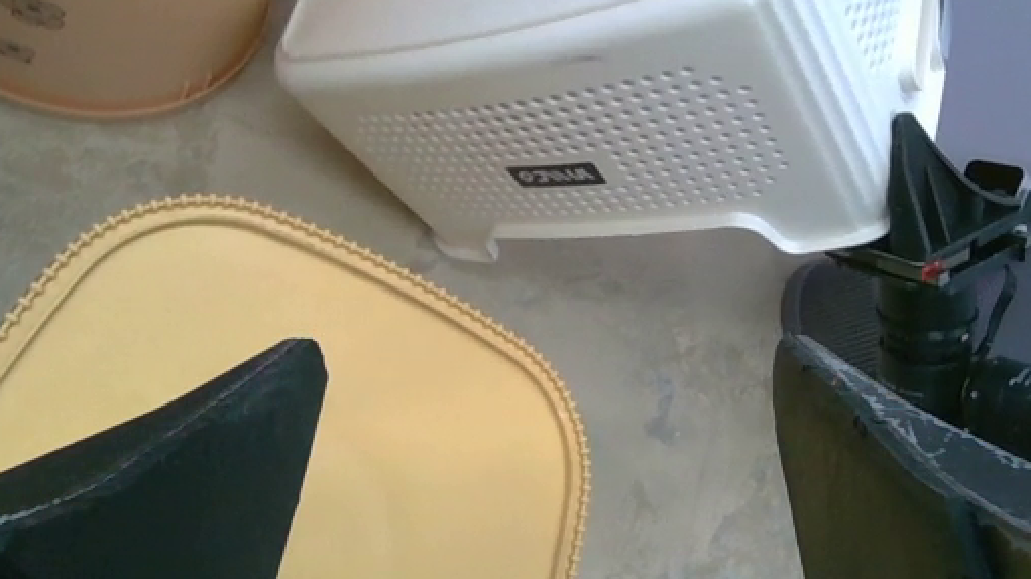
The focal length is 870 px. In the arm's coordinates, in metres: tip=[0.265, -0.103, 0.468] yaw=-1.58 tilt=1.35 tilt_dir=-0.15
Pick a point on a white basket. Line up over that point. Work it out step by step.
White basket: pixel (616, 39)
Spot straight below the gripper: (137, 553)
Error right in the image ≈ 0.111 m
Error up in the image ≈ 0.204 m
Image right, in the arm's axes = (cos(yaw), sin(yaw)) = (cos(-1.58), sin(-1.58)) = (-0.009, -1.000)
Image up, in the arm's axes = (-sin(yaw), cos(yaw)) = (1.000, -0.009)
Move = error right × image right + error up × image up = 0.111 × (-0.009, -1.000) + 0.204 × (1.000, -0.009) = (0.203, -0.113) m
New position = tip + move = (0.265, -0.103) + (0.203, -0.113) = (0.468, -0.216) m
Distance to move = √(0.203² + (-0.113)²) = 0.232 m
Lined up already (within 0.02 m)? 0.232 ≥ 0.02, so no
